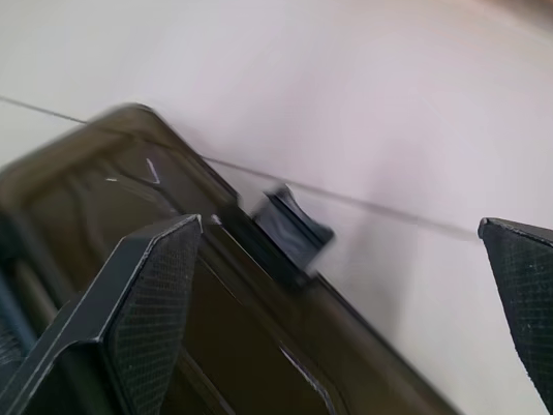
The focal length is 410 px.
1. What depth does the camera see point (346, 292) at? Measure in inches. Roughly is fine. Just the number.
6
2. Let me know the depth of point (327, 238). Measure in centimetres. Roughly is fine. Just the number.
18
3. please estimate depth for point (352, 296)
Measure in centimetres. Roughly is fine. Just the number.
16
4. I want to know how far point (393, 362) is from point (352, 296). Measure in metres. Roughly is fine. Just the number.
0.03
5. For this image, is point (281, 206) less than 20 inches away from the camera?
Yes
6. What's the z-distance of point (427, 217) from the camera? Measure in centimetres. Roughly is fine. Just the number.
19
